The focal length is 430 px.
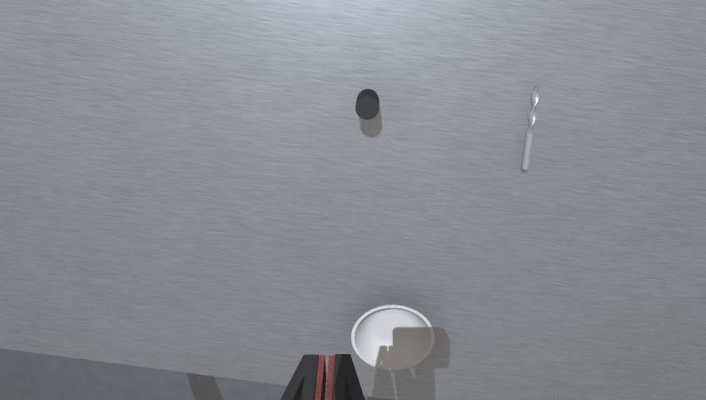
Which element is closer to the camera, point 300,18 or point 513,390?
point 300,18

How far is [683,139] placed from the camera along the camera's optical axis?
0.335m

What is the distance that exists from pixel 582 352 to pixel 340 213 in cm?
28.1

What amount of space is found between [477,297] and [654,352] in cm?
18.9

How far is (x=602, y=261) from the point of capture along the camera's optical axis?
1.254ft

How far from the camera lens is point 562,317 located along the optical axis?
16.10 inches

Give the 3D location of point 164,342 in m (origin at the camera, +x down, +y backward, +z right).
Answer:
(0.148, -0.446, -0.196)

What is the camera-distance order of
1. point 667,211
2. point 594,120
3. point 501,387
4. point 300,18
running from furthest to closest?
1. point 501,387
2. point 667,211
3. point 594,120
4. point 300,18

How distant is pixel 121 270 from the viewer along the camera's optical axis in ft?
1.347

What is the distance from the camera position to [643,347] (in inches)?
16.50

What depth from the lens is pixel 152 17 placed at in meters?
0.316

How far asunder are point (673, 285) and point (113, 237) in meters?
0.513

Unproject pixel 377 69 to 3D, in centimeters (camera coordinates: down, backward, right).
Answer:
(-9.9, -32.4, 1.9)

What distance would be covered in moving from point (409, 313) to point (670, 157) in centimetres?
25.4

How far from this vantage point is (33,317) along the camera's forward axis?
1.442 ft

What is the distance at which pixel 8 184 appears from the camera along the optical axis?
37.8 cm

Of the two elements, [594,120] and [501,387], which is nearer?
[594,120]
